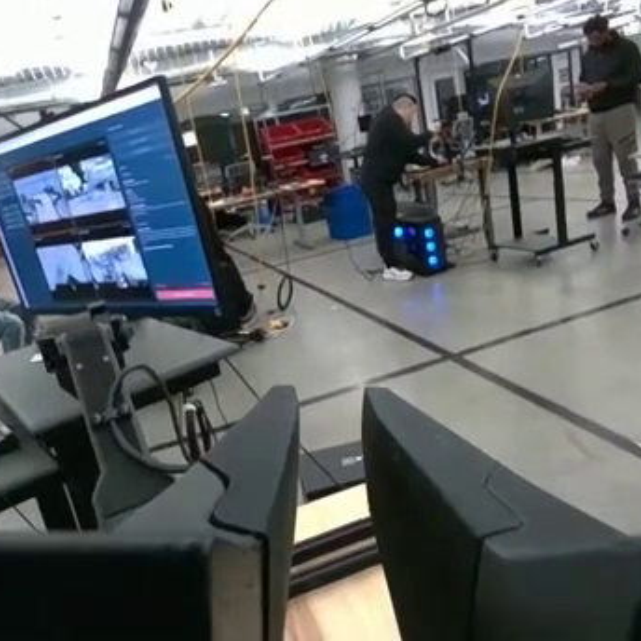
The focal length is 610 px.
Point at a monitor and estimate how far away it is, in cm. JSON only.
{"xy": [95, 209], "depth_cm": 120.0}
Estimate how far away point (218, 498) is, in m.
0.07
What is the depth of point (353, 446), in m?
2.36
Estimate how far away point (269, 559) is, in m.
0.07
